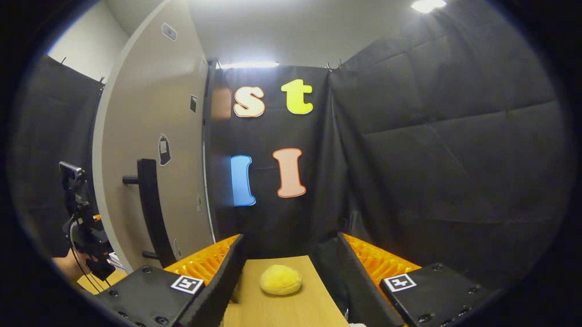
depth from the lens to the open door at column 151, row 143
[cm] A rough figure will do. 18
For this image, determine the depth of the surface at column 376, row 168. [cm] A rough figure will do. 68
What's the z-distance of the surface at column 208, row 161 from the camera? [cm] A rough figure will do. 40
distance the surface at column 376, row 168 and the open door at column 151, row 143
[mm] 719
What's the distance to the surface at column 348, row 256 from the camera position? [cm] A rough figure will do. 11
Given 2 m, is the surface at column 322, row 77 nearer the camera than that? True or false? True
